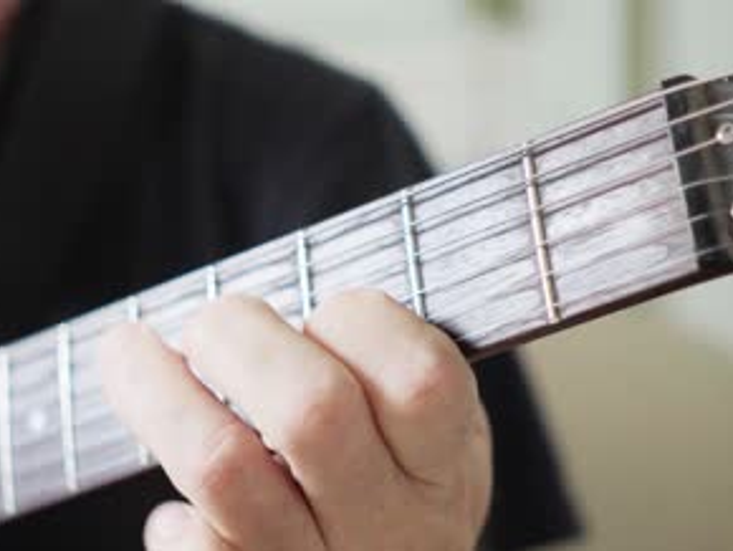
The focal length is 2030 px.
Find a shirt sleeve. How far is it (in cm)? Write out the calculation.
Location: (352, 168)
Edges: (256, 56), (564, 537)
Size in the image = √((564 − 256)² + (537 − 56)²) = 571 px
Physical size ≈ 22.0 cm
Distance = focal length × physical size ÷ size in the image = 2030 × 22.0 ÷ 571 = 78.2 cm
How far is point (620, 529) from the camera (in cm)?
99.9
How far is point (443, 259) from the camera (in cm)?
53.0
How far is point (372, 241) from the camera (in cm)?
54.5
